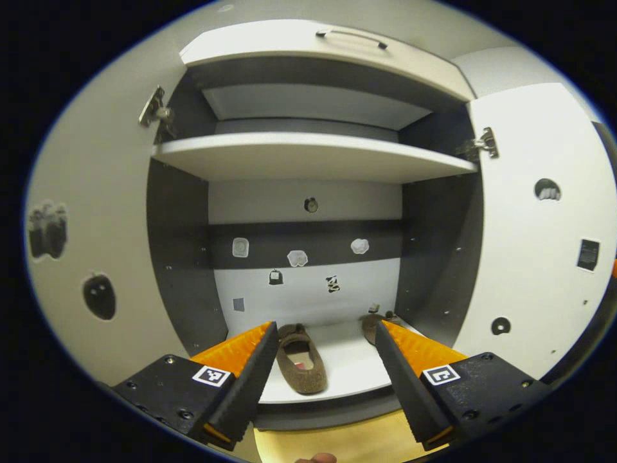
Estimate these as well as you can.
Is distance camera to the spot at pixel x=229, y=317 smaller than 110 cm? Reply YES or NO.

YES

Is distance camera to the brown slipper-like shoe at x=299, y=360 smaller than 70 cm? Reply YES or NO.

YES

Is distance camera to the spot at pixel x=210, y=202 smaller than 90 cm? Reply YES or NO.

YES

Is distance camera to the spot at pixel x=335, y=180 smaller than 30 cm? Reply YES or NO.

NO

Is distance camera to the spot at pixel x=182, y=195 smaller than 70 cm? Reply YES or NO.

YES

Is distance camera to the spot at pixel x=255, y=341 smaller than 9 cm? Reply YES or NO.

NO

